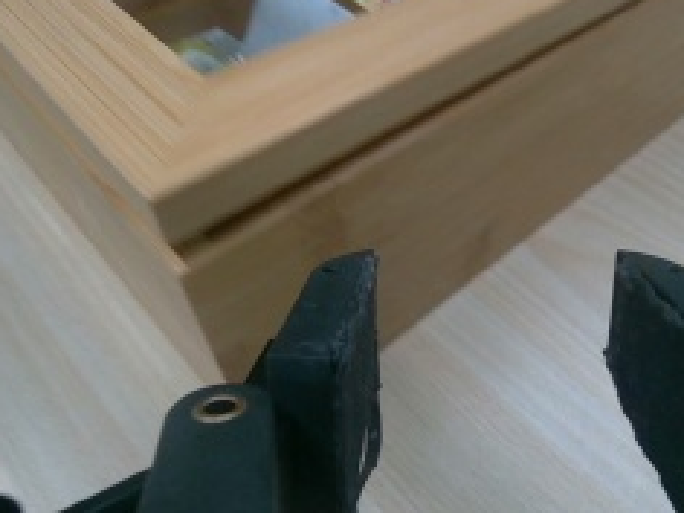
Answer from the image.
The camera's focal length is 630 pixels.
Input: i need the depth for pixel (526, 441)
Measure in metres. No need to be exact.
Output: I'd say 0.17 m.
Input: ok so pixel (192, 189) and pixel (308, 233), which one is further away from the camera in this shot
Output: Farther: pixel (308, 233)
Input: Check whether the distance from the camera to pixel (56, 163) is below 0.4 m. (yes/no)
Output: yes
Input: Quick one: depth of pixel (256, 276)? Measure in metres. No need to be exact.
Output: It's about 0.13 m away.
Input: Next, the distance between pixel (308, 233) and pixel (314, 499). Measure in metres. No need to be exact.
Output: 0.07 m or so.
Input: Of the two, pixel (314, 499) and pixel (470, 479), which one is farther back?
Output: Pixel (470, 479), it's more distant.
